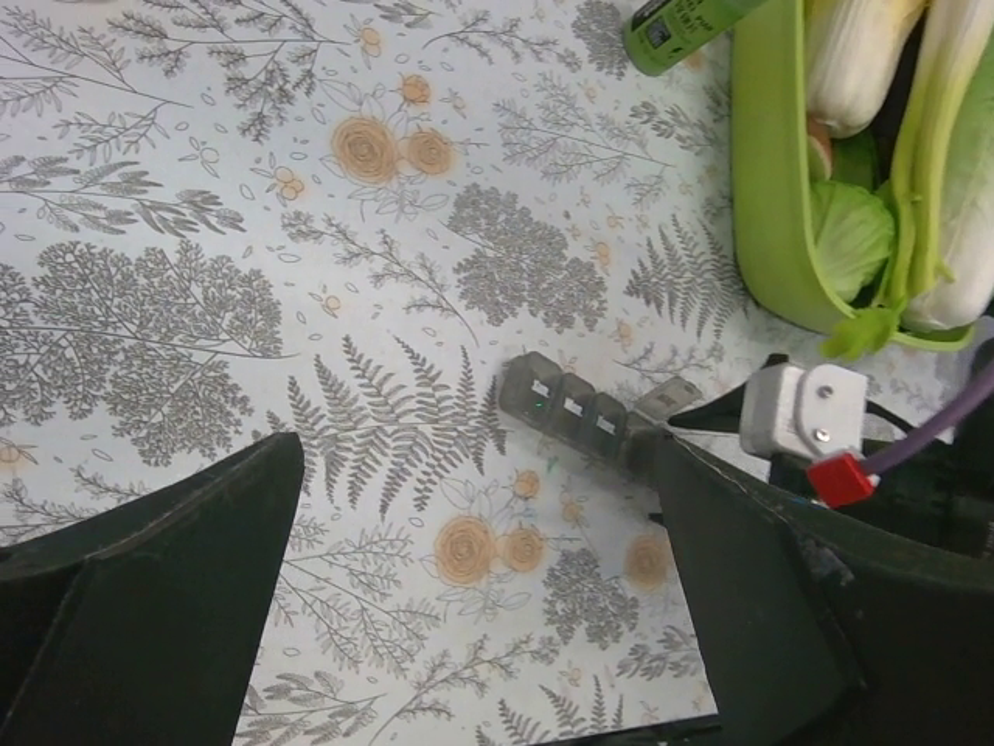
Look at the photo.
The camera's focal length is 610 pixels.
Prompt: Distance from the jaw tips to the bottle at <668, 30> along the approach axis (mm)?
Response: 392

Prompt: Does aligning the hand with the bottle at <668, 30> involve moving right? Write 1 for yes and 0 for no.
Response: 1

